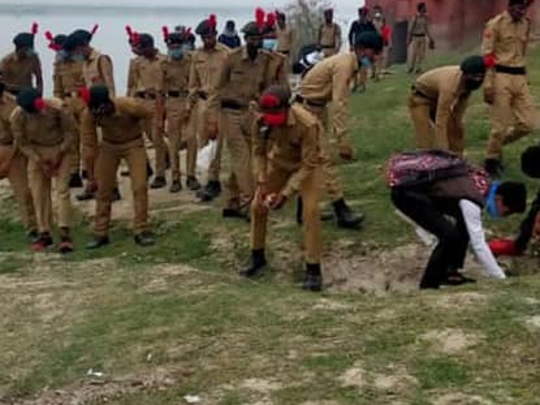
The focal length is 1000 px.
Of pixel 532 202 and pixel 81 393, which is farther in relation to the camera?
pixel 532 202

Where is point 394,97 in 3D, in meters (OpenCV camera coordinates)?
(2.21, -1.87, 17.77)

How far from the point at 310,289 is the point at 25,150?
368 centimetres

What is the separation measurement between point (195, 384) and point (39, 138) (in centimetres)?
508

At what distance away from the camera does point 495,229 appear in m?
8.70

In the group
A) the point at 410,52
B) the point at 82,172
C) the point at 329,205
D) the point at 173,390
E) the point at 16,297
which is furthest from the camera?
the point at 410,52

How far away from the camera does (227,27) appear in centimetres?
1443

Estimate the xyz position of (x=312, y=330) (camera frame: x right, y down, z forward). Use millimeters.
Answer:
(252, 752, 6005)

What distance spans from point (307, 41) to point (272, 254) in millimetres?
30735

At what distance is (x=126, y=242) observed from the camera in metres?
9.85

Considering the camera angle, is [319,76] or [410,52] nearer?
[319,76]

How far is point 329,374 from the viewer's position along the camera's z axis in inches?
207

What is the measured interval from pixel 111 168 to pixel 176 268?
2000 millimetres

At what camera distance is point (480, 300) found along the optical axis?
611 cm

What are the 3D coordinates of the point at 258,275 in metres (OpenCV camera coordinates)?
(-0.10, 0.60, 8.31)

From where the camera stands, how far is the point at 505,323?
5634 millimetres

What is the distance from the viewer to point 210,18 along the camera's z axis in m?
11.9

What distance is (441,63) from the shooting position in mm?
24847

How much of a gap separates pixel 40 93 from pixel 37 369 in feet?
16.7

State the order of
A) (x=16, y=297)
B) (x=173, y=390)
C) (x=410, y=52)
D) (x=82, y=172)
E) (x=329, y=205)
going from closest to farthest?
(x=173, y=390) → (x=16, y=297) → (x=329, y=205) → (x=82, y=172) → (x=410, y=52)

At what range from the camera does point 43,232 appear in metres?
10.0

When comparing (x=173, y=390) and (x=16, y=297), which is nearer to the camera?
(x=173, y=390)

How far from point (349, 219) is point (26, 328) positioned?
10.7 ft
